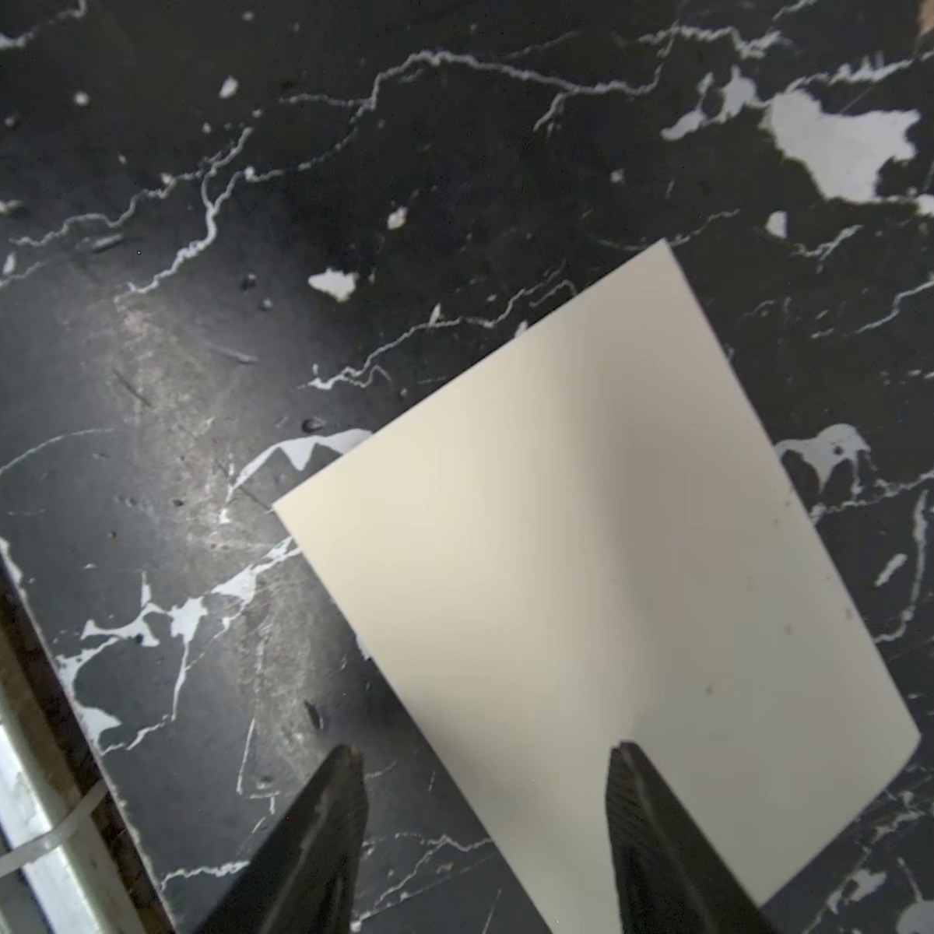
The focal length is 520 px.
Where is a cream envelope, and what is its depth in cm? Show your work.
Location: (564, 549)
Edges: (467, 372), (796, 871)
Apparent size = √((796 - 467)² + (871 - 372)²) = 598 px
Physical size ≈ 15.3 cm
Depth = focal length × physical size / apparent size = 520 × 15.3 / 598 = 13.3 cm
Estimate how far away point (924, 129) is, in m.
0.136
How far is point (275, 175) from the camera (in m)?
0.115
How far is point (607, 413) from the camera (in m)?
0.127
